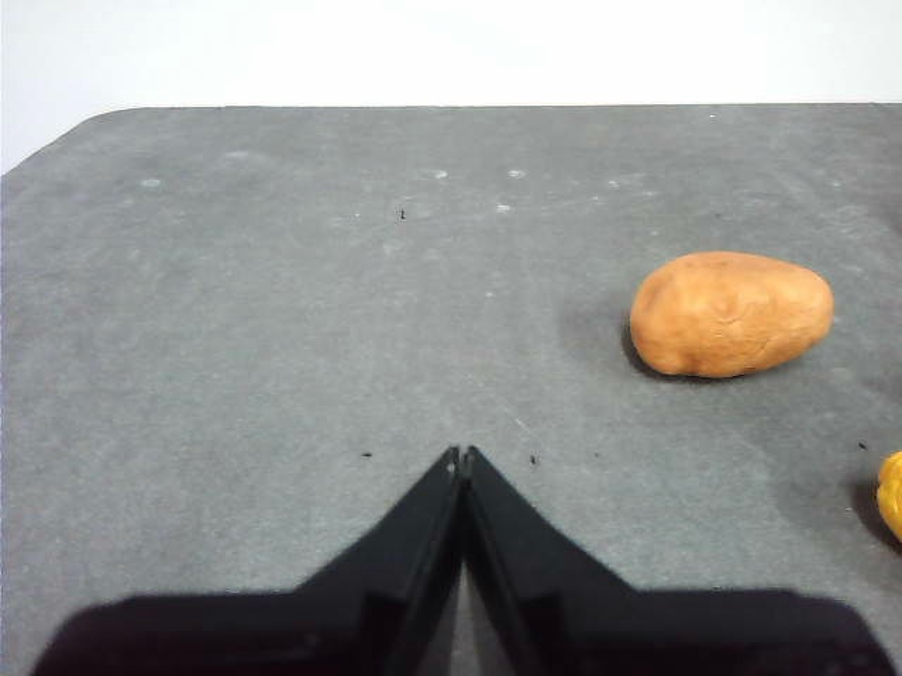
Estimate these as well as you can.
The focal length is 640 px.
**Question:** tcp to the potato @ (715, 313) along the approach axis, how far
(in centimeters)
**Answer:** 15.9 centimeters

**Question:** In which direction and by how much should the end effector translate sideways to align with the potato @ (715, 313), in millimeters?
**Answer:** Right by 114 millimeters

